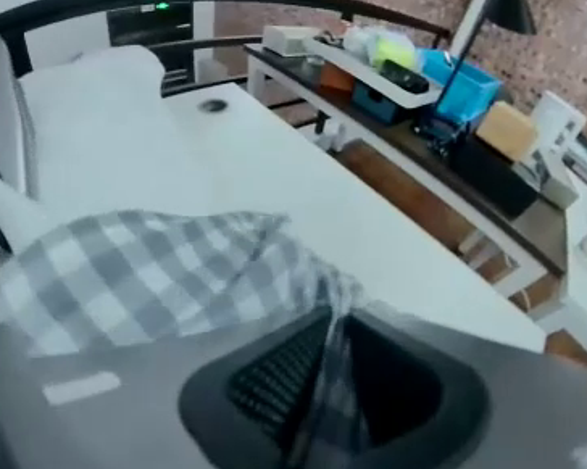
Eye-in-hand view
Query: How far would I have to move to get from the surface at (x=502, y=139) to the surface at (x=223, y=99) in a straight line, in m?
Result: Approx. 0.606 m
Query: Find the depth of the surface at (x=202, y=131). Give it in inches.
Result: Approx. 15.8 in
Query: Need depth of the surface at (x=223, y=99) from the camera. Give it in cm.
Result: Approx. 47.6 cm
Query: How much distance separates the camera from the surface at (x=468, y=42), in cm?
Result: Approx. 32.8 cm
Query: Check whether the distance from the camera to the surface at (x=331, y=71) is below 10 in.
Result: Nope
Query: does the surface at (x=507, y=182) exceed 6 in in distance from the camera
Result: Yep
